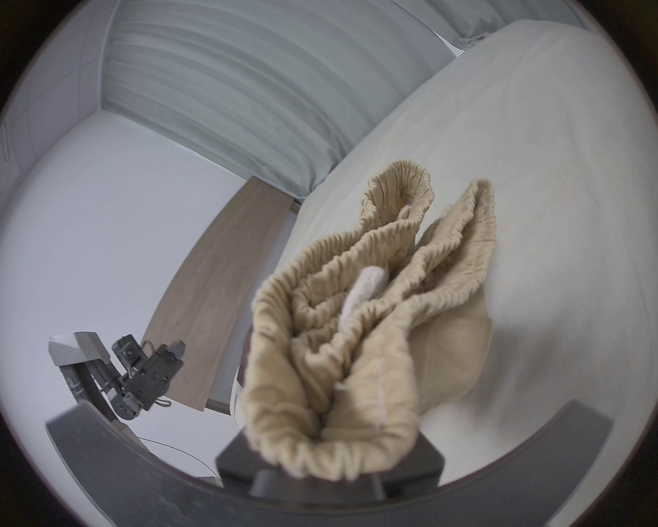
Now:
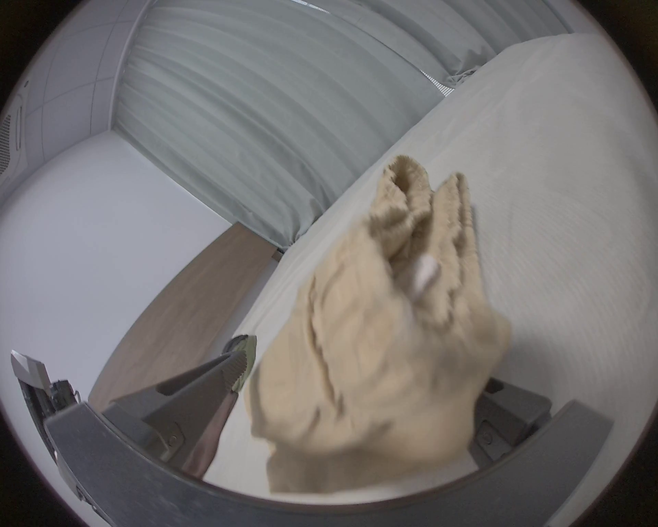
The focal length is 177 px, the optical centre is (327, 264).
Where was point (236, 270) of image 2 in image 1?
[260, 222]
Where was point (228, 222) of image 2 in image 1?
[243, 178]
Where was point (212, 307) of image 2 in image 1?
[244, 257]
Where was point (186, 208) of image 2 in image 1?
[198, 169]
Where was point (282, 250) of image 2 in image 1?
[299, 201]
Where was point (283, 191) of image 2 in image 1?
[300, 142]
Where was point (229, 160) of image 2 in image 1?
[241, 115]
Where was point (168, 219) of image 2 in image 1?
[182, 182]
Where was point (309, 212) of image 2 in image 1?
[326, 161]
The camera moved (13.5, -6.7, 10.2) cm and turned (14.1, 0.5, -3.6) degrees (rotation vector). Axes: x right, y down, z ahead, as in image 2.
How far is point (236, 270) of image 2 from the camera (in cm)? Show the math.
Same point in image 1: (260, 222)
Lens distortion: too large to triangulate
Depth by eye ≈ 108.2 cm
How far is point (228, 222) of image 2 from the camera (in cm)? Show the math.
Same point in image 1: (243, 178)
Lens distortion: too large to triangulate
Depth by eye ≈ 130.0 cm
